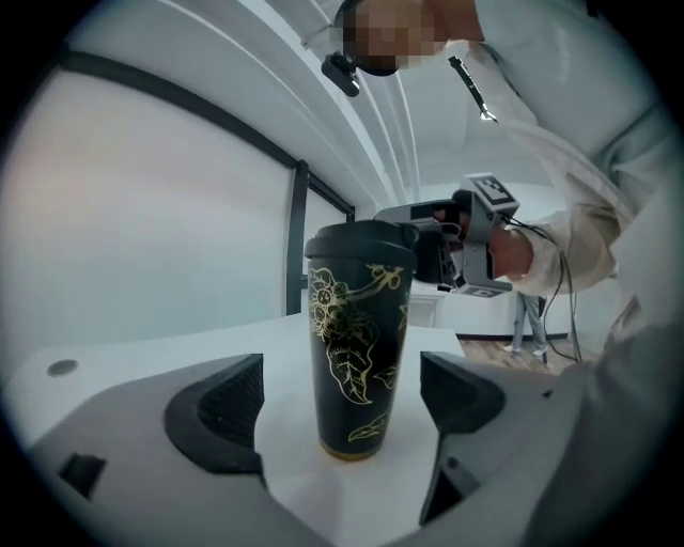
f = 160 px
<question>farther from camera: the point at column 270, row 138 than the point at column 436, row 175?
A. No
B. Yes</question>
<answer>A.</answer>
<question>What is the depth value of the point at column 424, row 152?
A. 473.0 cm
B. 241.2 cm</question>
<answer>B.</answer>
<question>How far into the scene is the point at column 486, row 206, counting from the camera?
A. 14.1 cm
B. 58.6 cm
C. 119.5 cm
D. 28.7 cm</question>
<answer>A.</answer>
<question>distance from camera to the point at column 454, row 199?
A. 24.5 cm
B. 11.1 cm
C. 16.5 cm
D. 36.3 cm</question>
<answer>C.</answer>
